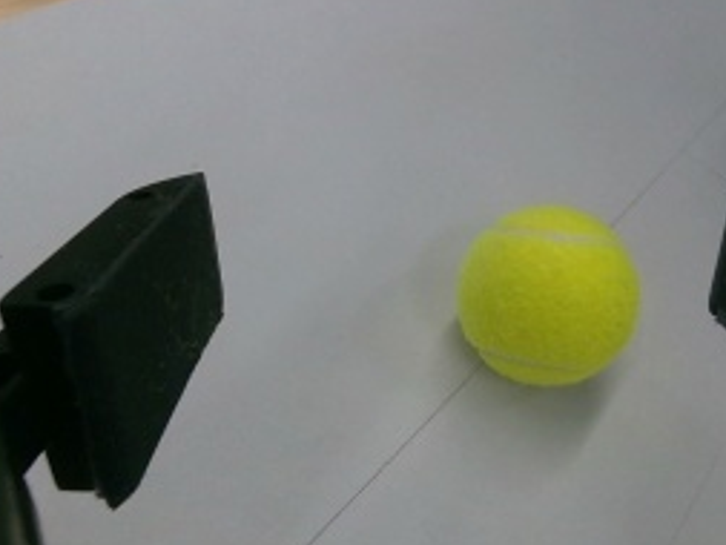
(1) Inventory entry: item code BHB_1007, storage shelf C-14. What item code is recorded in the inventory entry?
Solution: BHB_1007
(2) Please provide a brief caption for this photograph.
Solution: Yellow tennis ball between open gripper fingers
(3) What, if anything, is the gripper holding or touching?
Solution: The gripper does not appear to be holding or touching anything.
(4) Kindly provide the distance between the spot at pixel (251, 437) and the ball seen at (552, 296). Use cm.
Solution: 11.2 centimeters
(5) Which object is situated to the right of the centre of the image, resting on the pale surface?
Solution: The object is a yellow tennis ball.
